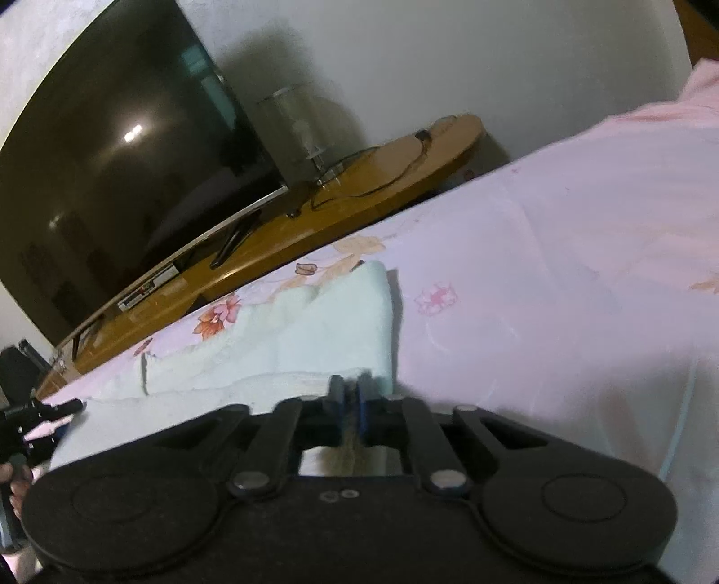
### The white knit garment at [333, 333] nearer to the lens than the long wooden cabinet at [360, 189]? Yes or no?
Yes

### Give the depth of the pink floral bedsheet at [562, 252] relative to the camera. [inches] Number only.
6.8

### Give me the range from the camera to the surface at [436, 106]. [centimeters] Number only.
82.8

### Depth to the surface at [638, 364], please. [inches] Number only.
4.1

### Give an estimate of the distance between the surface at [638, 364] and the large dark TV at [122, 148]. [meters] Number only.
0.946

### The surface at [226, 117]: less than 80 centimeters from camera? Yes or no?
Yes

